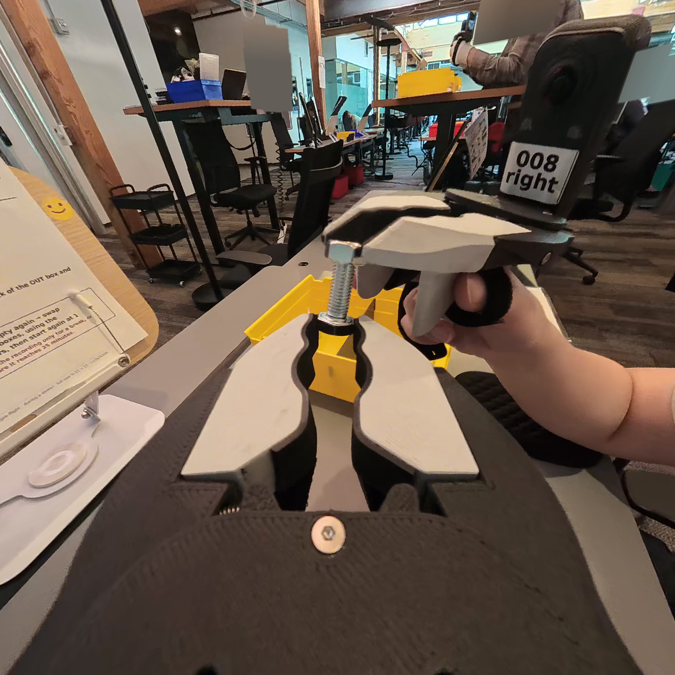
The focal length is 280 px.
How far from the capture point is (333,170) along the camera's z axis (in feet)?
3.708

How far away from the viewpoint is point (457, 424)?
0.075 metres

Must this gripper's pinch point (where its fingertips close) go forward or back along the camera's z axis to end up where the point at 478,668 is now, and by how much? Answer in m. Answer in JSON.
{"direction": "back", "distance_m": 0.107}

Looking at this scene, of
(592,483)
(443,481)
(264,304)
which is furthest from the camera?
(264,304)

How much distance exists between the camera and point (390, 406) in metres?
0.080

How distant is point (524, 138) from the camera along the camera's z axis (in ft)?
0.559

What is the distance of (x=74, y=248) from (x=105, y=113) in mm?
5383

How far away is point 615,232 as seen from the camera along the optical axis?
272.1 cm

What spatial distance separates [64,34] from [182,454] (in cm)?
579.4

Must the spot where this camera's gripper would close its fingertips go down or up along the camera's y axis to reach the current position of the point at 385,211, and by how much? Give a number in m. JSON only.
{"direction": "up", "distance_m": 0.049}

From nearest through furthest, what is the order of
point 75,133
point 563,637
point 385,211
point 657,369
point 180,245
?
point 563,637 → point 385,211 → point 657,369 → point 75,133 → point 180,245

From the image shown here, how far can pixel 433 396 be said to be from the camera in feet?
0.274

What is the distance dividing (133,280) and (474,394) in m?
3.054

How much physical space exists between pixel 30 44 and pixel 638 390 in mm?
3333

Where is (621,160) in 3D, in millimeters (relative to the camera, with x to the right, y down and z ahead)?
(1530, -952, 1526)

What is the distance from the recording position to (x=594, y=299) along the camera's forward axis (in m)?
1.861

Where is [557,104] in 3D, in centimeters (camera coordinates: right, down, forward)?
(11.7, -12.4, 15.1)

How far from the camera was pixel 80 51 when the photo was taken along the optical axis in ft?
11.456

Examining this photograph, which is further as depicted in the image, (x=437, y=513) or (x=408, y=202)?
(x=408, y=202)

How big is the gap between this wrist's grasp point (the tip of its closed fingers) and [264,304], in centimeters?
59.0

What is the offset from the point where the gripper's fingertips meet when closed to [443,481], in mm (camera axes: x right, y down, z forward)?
(24, 41, -82)

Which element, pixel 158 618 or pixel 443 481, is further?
pixel 443 481

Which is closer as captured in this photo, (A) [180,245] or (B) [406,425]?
(B) [406,425]

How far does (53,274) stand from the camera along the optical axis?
305mm

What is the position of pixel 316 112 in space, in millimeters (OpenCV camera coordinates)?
(-237, -2510, 3161)

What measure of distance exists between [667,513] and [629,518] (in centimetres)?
18.9

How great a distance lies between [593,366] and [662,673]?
0.784ft
